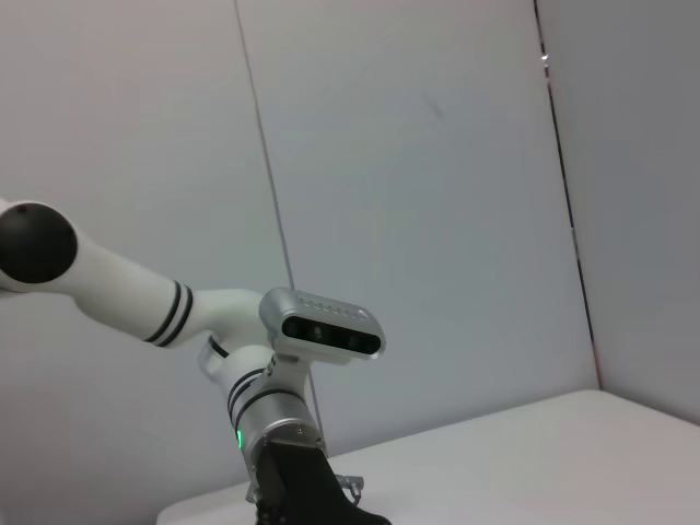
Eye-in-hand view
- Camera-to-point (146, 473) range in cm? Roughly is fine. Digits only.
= 85
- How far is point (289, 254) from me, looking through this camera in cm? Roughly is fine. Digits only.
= 88
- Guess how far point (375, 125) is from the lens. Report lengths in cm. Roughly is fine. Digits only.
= 90
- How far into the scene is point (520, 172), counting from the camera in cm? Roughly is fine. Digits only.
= 94
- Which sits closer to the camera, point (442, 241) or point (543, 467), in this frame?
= point (543, 467)
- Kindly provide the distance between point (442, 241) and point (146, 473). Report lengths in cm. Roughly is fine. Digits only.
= 49
